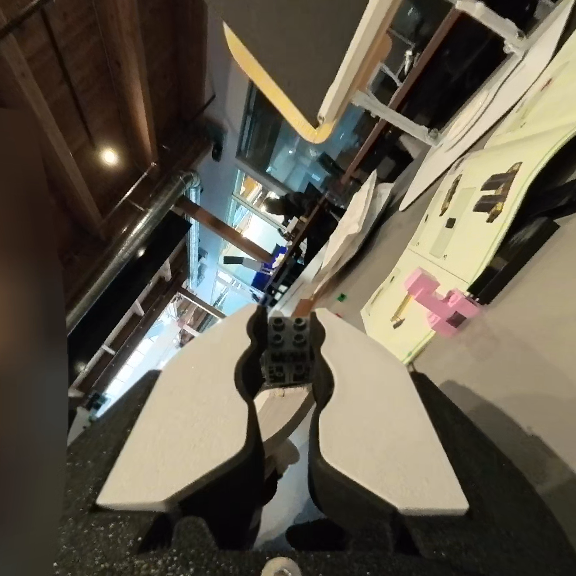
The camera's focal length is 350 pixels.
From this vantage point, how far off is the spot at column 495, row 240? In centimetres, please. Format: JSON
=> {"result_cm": 20.8}
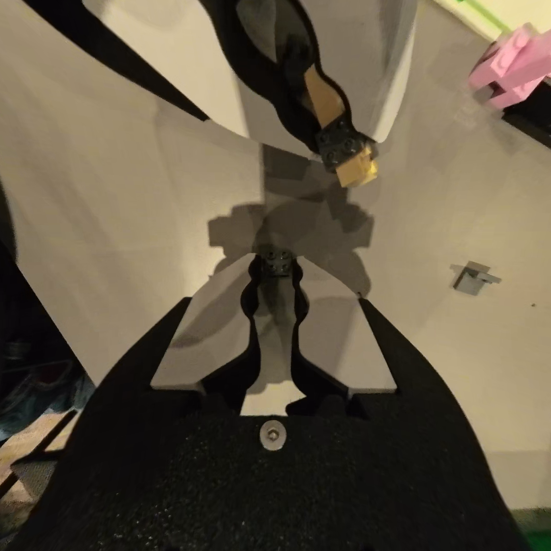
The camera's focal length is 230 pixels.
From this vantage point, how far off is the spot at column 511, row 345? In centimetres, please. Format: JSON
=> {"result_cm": 17.1}
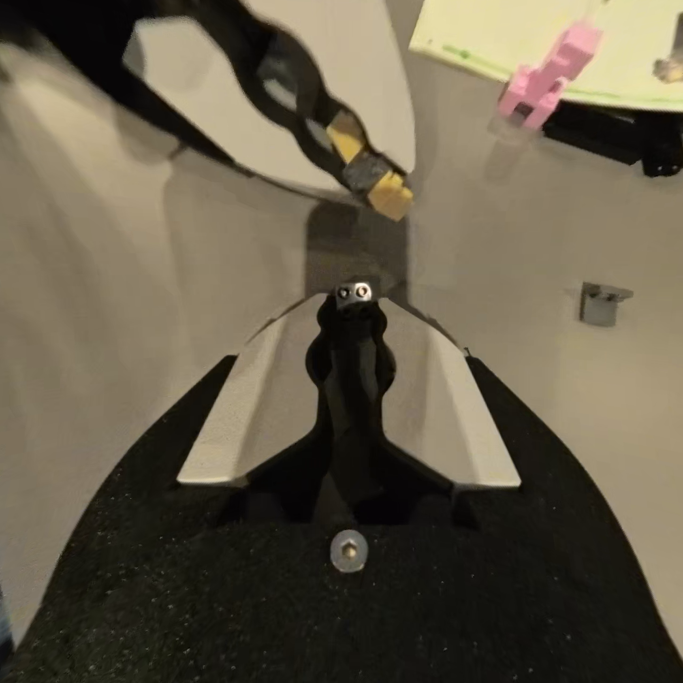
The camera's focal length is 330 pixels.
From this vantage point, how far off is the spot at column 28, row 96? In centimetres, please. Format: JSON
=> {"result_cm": 15.2}
